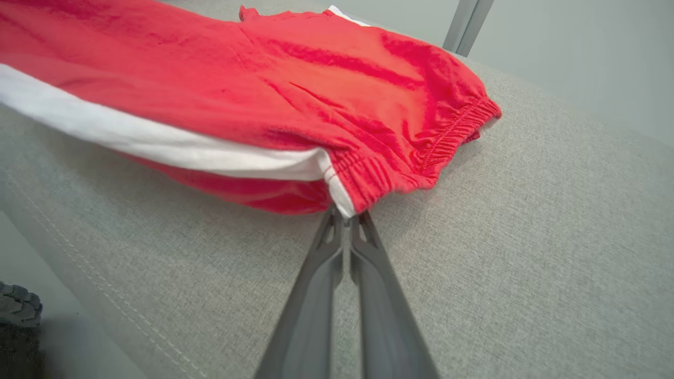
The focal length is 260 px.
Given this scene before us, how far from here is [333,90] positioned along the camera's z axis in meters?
0.21

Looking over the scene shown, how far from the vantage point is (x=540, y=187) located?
19.7 centimetres

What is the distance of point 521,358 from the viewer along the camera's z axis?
0.13 m

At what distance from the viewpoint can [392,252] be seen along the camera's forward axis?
15.5cm

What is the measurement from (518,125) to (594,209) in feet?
0.32

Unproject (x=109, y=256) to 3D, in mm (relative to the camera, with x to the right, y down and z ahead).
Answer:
(-141, 42, 154)

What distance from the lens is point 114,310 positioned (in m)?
0.14

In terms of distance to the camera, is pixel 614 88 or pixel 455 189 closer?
pixel 455 189

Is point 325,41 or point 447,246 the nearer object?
point 447,246

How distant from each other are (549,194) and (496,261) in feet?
0.27

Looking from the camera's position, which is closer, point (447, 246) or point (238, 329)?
point (238, 329)

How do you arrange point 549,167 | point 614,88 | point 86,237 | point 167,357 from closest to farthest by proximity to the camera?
point 167,357
point 86,237
point 549,167
point 614,88

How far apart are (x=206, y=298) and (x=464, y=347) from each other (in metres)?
0.14

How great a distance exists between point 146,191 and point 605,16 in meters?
0.76

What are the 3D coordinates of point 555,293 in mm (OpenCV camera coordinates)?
(127, 62, 149)

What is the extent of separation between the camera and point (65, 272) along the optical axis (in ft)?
0.49

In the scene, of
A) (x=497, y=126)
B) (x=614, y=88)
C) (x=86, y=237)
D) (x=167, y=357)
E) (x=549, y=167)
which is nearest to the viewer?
(x=167, y=357)

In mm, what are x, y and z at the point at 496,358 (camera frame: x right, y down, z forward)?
(80, 86, 129)

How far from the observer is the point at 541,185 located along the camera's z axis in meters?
0.20

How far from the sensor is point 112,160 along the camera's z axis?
184 mm

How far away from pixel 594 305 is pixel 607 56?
2.006 ft

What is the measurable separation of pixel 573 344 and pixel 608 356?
2.1 centimetres

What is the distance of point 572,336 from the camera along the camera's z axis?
13.6 cm
